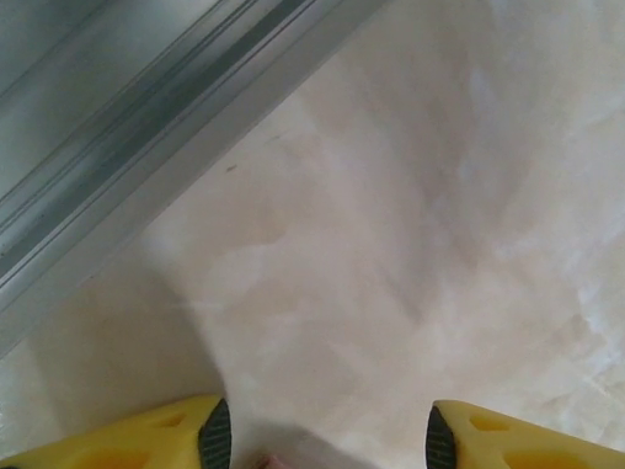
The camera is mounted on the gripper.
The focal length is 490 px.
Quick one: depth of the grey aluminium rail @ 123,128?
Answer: around 7.0 centimeters
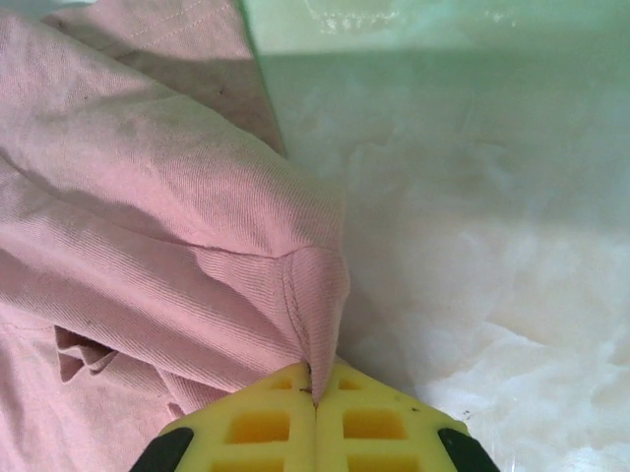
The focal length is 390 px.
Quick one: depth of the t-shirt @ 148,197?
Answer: around 15.1 centimeters
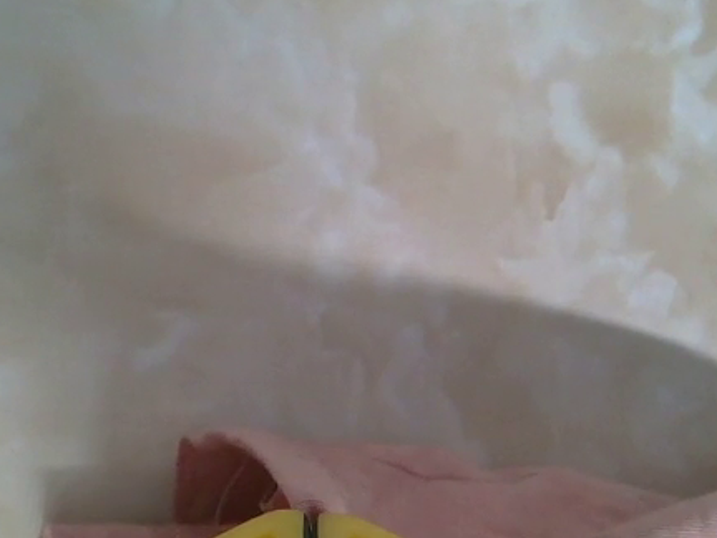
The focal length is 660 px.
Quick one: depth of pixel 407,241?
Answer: around 17.6 centimeters
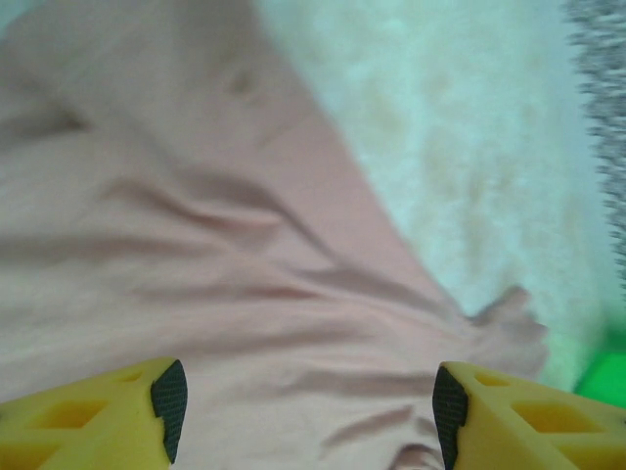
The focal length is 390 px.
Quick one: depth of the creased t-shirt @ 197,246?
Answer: around 21.2 centimeters
